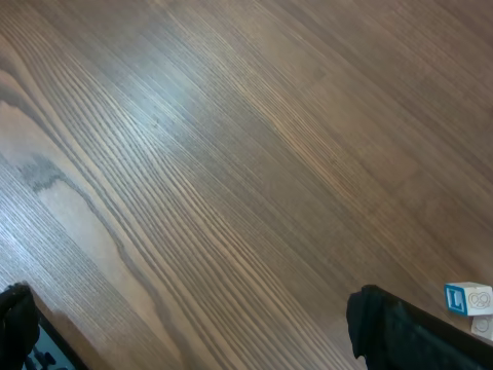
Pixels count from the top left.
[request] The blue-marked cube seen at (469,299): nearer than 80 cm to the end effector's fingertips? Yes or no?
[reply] Yes
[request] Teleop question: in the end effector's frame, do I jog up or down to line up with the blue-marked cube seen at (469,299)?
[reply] Down
